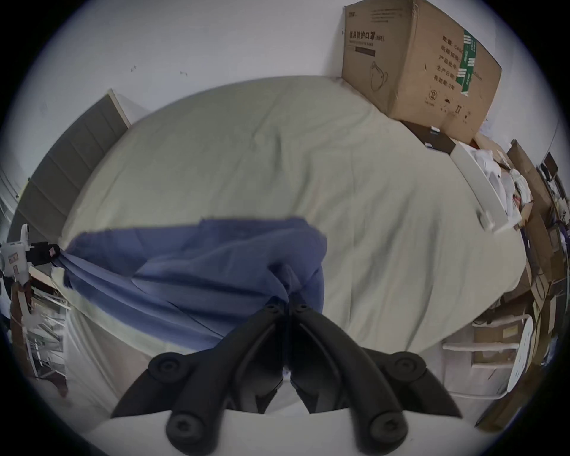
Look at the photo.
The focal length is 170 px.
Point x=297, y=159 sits 30.1 centimeters from the camera.
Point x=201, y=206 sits 26.5 centimeters from the camera.
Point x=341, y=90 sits 53.5 centimeters from the camera.
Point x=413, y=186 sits 26.4 centimeters from the camera.
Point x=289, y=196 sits 26.1 centimeters from the camera.
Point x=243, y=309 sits 16.4 centimeters from the camera.
